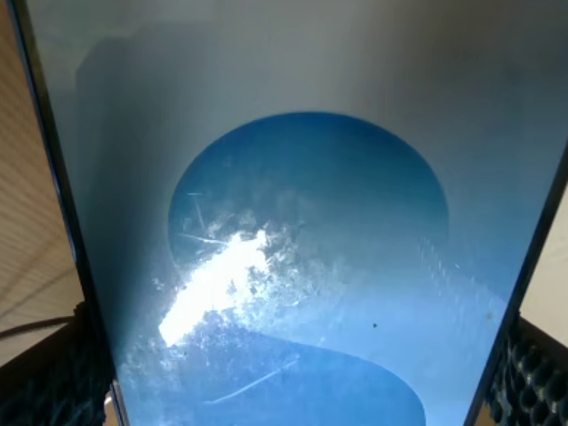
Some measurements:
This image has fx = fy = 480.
the phone at [315, 202] camera range: 76mm.
offset from gripper axis to the phone at [315, 202]: Right by 3mm, up by 35mm.
